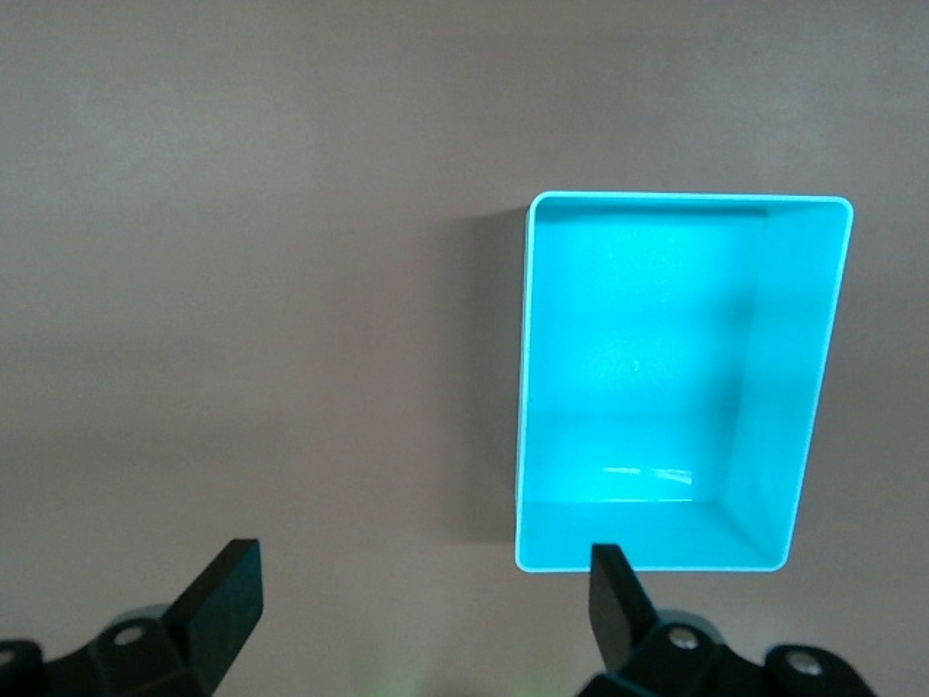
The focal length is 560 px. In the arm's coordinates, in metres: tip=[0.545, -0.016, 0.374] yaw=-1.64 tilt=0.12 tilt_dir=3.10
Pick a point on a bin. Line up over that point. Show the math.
Bin: at (796, 381)
Where the gripper would land: (451, 319)
Gap right in the image: about 0.292 m
Gap up in the image: about -0.042 m
Image right, in the arm's axes = (cos(yaw), sin(yaw)) = (cos(-1.64), sin(-1.64)) = (-0.069, -0.998)
Image up, in the arm's axes = (-sin(yaw), cos(yaw)) = (0.998, -0.069)
Move = gap right * image right + gap up * image up = 0.292 * (-0.069, -0.998) + (-0.042) * (0.998, -0.069) = (-0.062, -0.289) m
Target = tip + move = (0.545, -0.016) + (-0.062, -0.289) = (0.483, -0.305) m
Length of the move = sqrt((-0.062)^2 + (-0.289)^2) = 0.296 m
Lined up to begin with (within 0.02 m)? 0.296 >= 0.02, so no
